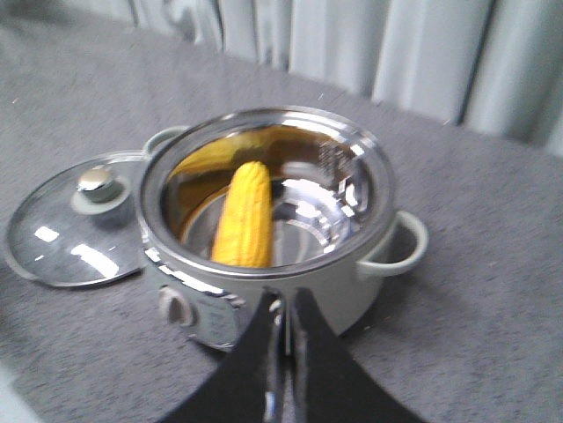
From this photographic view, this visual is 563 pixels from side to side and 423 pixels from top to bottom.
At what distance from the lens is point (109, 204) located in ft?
1.775

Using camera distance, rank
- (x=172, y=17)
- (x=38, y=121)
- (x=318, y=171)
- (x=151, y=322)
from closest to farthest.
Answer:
(x=151, y=322) < (x=318, y=171) < (x=38, y=121) < (x=172, y=17)

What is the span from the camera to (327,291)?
337 mm

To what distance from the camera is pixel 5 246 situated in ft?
1.699

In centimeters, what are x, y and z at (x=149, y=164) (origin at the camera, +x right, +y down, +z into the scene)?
(-13.1, -3.7, 42.0)

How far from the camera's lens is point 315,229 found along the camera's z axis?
48.4 cm

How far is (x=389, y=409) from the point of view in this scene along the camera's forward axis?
65 mm

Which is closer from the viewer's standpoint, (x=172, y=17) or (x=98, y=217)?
(x=98, y=217)

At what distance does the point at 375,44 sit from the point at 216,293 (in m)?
0.511

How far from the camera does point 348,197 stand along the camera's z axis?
44.7 centimetres

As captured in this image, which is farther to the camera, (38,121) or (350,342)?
(38,121)

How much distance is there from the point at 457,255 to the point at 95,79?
2.369 feet

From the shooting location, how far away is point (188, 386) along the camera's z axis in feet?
1.286

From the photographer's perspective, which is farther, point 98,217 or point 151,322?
point 98,217

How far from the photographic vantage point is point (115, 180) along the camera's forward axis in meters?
0.553

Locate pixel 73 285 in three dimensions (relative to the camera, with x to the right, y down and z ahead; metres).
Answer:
(-0.229, 0.090, 0.470)

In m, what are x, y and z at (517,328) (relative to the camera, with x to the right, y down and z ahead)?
(0.228, 0.123, 0.426)

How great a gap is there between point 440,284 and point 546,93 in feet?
1.119

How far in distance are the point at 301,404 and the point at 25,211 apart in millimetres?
598

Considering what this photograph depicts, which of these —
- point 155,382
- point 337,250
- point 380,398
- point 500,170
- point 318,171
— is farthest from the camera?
point 500,170

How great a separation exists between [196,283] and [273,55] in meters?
0.567

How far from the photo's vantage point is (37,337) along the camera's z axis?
1.411ft

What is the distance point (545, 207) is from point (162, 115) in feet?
1.940
